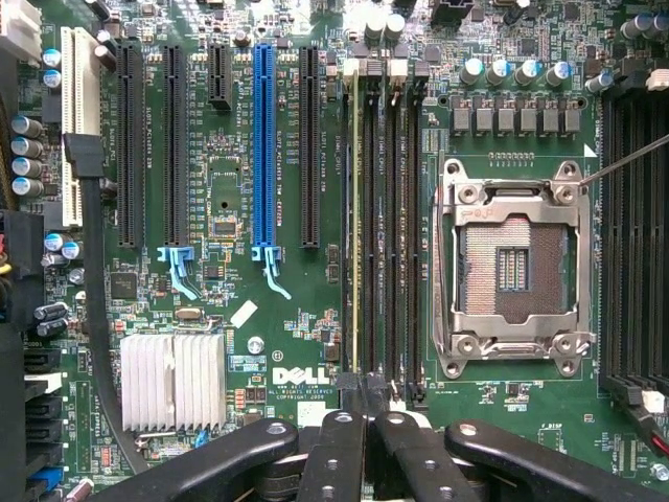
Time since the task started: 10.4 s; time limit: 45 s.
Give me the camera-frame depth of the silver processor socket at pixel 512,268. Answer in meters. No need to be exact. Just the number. 0.19
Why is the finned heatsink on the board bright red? It isn't red; it's silvery white.
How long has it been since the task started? 10.4 s
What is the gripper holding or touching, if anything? Apparently the end of a RAM stick.
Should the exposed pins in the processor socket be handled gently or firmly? Gently
